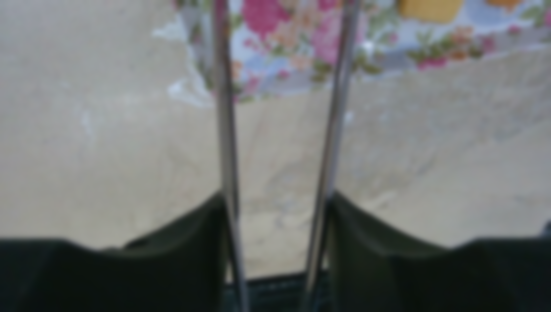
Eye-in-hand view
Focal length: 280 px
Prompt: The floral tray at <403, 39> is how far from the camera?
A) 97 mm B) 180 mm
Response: B)

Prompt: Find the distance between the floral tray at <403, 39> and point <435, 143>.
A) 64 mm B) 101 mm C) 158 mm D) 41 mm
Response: B)

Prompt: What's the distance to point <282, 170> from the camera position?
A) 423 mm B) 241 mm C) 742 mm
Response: B)

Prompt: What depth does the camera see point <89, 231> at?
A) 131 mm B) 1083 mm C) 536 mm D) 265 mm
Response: D)

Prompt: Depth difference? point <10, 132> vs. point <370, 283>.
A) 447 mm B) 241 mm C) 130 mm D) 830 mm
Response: C)

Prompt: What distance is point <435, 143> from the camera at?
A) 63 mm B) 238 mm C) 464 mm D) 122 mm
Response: B)

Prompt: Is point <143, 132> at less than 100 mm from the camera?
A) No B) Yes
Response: A)

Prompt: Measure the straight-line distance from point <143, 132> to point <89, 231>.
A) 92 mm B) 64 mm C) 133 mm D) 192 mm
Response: C)

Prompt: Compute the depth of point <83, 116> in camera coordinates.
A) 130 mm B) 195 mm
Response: B)

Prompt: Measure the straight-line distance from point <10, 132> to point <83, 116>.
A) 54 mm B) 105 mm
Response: A)

